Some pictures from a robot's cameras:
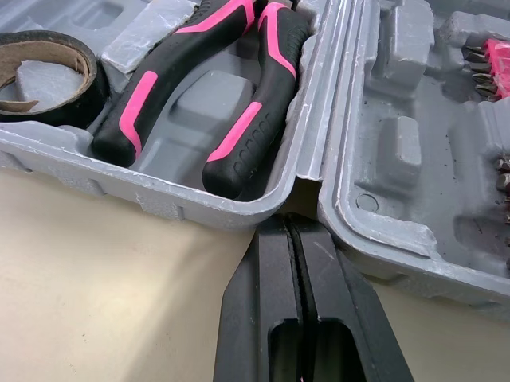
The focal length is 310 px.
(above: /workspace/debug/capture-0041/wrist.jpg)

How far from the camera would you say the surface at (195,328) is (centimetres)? 9.4
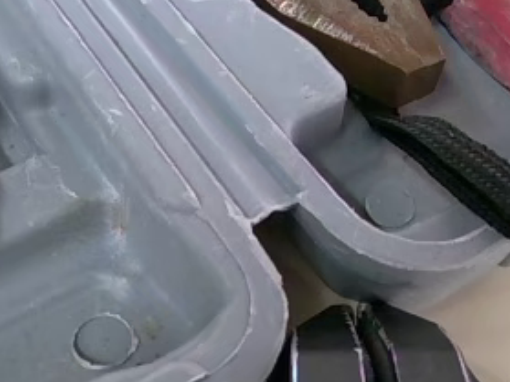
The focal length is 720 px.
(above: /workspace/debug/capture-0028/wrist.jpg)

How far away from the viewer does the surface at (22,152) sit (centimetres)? 10.8
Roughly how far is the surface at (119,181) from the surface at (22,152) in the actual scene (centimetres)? 1.9
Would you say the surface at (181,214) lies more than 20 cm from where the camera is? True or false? false
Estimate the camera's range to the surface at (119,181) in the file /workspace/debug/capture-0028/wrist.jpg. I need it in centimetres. 9.8
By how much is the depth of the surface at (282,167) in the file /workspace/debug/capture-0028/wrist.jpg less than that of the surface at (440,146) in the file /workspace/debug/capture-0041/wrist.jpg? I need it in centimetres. 3.2
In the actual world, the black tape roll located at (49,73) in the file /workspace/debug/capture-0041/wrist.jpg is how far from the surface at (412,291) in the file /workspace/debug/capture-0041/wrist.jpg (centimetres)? 14.1
